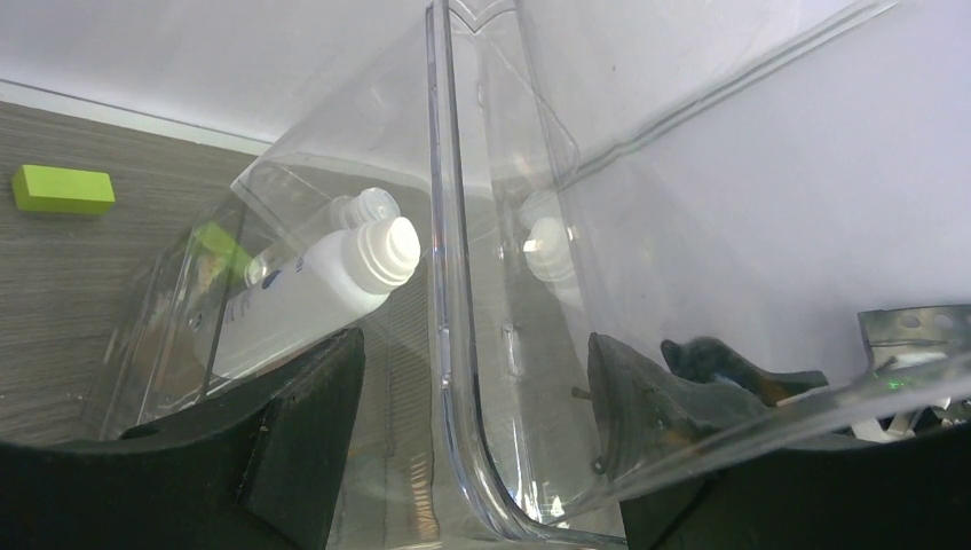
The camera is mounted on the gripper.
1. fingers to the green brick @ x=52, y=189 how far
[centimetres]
36.1
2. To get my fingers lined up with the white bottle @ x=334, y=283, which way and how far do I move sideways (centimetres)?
left 7.0
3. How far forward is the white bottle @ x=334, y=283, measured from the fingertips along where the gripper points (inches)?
2.7
